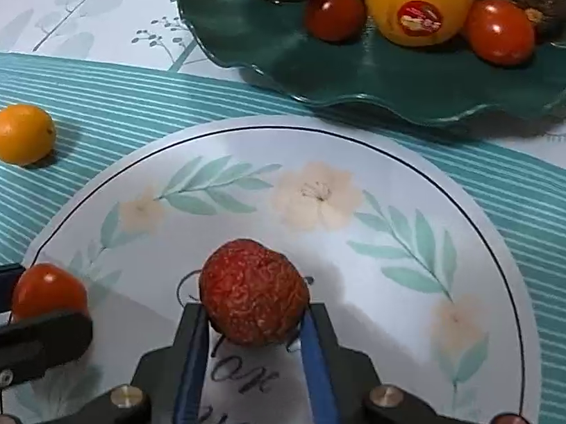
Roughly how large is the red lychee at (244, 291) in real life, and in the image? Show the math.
Physical size ≈ 3.2 cm
Edges: (200, 270), (300, 319)
Apparent size = √((300 - 200)² + (319 - 270)²) = 111 px
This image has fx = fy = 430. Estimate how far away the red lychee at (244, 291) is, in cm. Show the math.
Distance from the camera = focal length × physical size / apparent size = 430 × 3.2 / 111 = 12.4 cm
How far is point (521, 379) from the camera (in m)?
0.109
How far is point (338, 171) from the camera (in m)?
0.162
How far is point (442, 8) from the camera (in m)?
0.155
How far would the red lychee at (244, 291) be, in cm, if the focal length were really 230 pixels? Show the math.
Distance from the camera = focal length × physical size / apparent size = 230 × 3.2 / 111 = 6.6 cm
